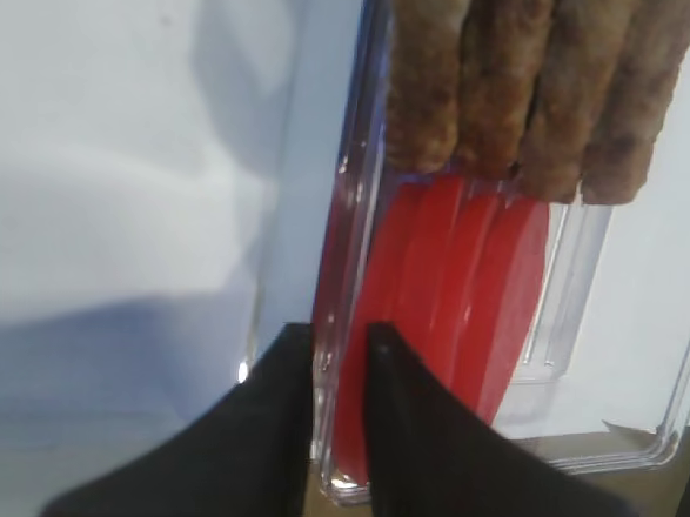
Of the spot at pixel (556, 422) and the tomato slices at (457, 291), which sits deeper in the scene? Reply in plain English.
The spot at pixel (556, 422), by depth.
So how far away from us is the brown patties at (527, 78) in this picture? Reply in plain English.
11.4 cm.
Give the range difference of the spot at pixel (548, 266) relative to the spot at pixel (638, 49). Reply in plain English.
Around 9.6 cm, I think.
Estimate how far from the lens the spot at pixel (328, 242) is. Reply in plain English.
17.4 cm, roughly.
From where this photo was taken, how far away is the spot at pixel (622, 417)? Reply in plain English.
It's 26.9 cm away.
